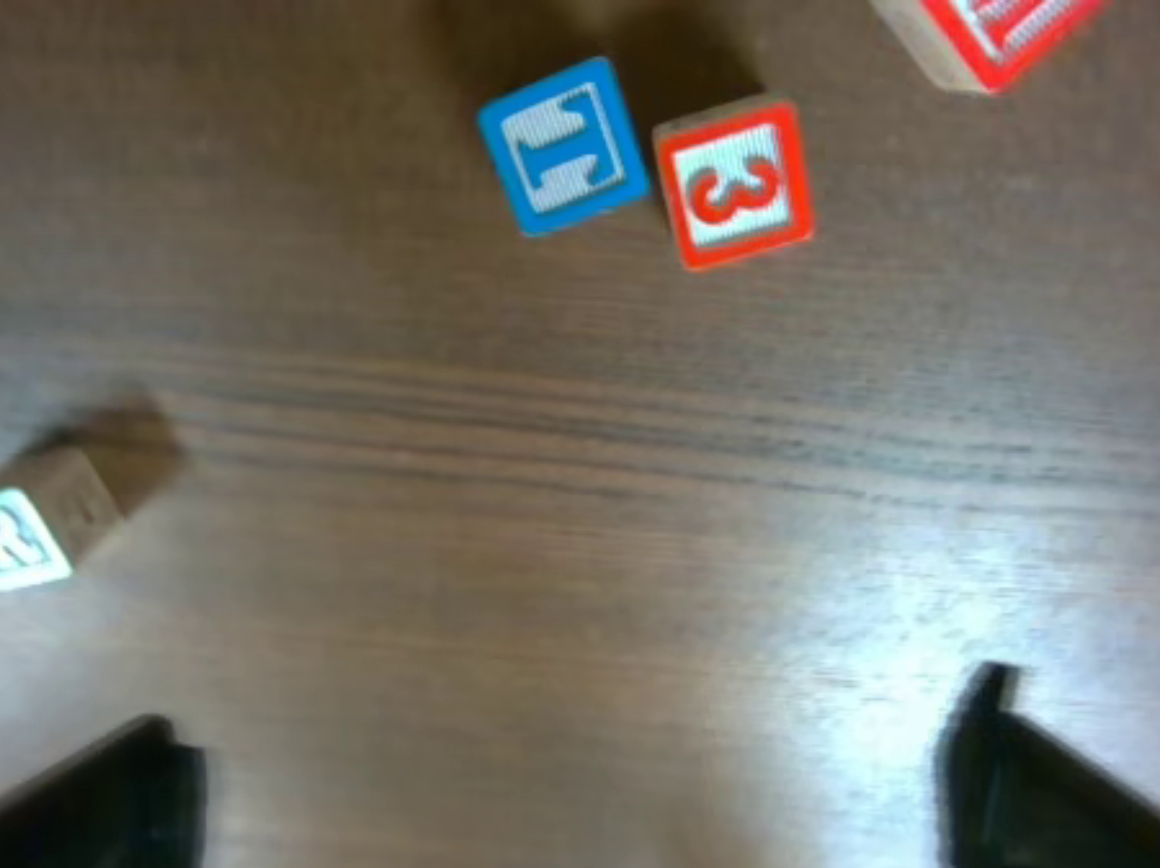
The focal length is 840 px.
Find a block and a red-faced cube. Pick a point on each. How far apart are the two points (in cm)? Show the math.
Block: pixel (555, 127), depth ≈ 18.1 cm
Red-faced cube: pixel (980, 39), depth ≈ 16.8 cm
Offset across the image ≈ 8.7 cm
Depth offset = 18.1 - 16.8 = 1.3 cm
Straight-line distance = √(offset across the image² + depth offset²) = √(8.7² + 1.3²) = 8.8 cm
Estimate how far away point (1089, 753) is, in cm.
28.8
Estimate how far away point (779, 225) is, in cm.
18.8
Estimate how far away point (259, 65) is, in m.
0.208
